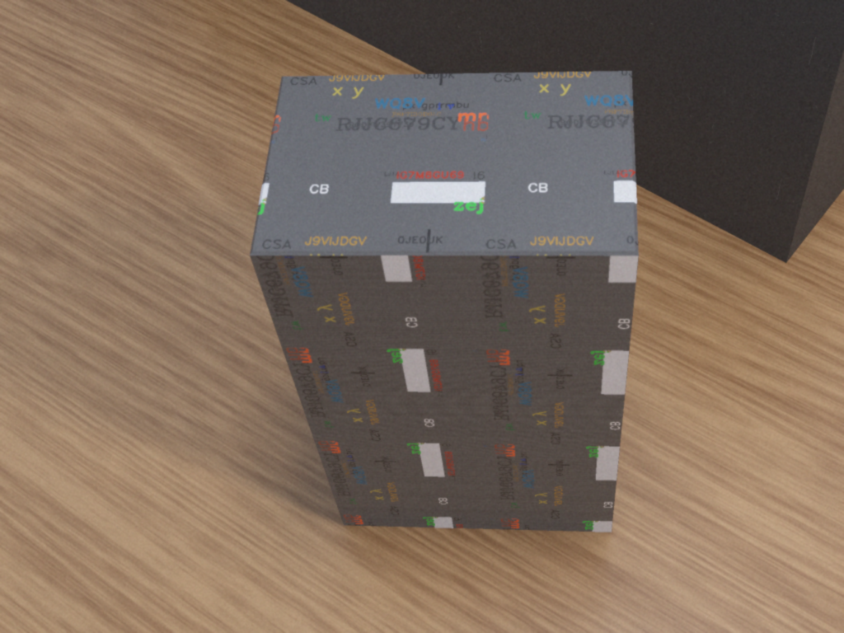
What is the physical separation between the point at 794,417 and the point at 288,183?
23.0 cm

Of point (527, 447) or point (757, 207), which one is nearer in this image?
point (527, 447)

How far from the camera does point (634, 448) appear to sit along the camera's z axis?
0.449 meters

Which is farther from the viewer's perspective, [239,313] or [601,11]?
[239,313]

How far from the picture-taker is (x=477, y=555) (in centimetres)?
43.1

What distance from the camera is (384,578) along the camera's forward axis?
0.430 metres

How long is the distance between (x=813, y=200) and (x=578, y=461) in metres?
0.160

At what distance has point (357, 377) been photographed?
13.84 inches

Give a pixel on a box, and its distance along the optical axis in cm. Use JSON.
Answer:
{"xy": [457, 290], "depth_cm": 31.2}

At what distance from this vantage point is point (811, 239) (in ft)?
1.619

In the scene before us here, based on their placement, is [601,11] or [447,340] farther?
[601,11]

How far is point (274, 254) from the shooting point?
0.997 ft

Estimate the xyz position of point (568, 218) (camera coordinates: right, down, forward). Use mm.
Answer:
(36, -24, 301)

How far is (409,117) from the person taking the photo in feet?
1.065

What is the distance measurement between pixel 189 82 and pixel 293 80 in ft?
0.834

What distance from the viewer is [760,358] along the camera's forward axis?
0.465m

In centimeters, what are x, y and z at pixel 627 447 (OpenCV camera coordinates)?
(7.6, 4.8, 45.0)

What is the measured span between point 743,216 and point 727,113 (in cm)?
5.3
